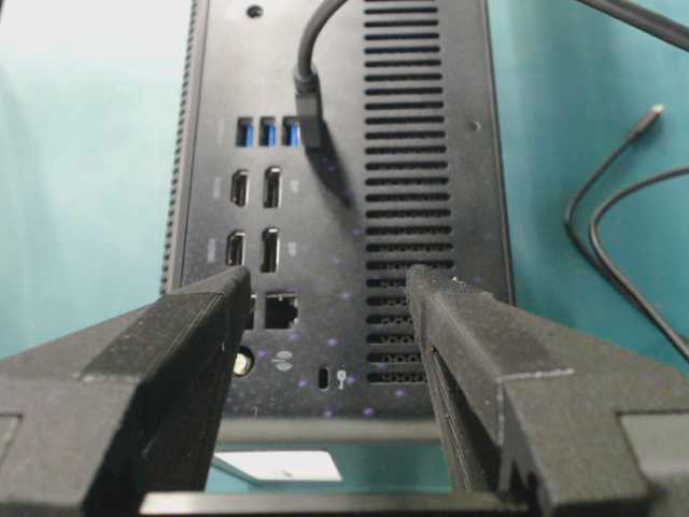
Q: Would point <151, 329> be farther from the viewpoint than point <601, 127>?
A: no
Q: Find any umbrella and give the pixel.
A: not in the image
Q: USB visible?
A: yes
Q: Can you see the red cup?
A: no
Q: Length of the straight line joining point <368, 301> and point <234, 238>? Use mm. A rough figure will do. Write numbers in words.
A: fifty-two millimetres
